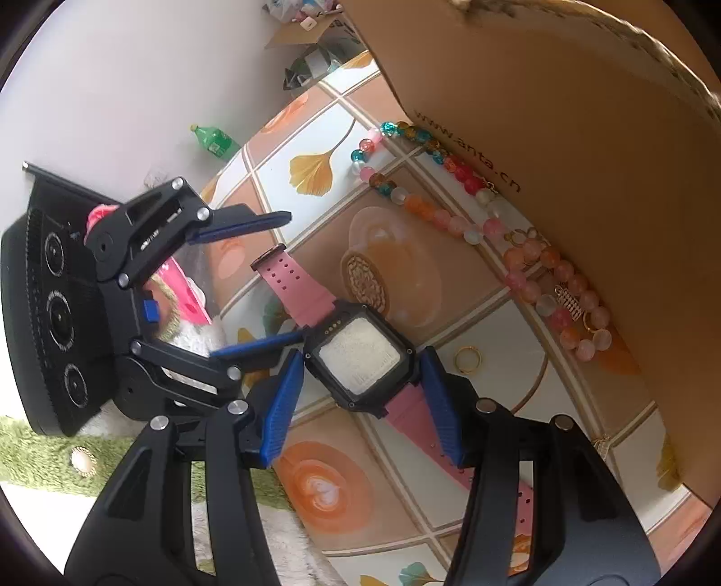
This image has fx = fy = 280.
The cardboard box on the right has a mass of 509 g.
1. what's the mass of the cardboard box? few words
509 g
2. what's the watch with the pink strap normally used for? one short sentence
It is worn on the wrist to tell the time.
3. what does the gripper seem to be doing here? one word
Grasping
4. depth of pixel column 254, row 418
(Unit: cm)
about 7.4 centimetres
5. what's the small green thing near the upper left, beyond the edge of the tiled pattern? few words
A green plastic bottle
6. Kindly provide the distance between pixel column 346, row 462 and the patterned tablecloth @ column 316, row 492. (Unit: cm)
about 3.7 centimetres
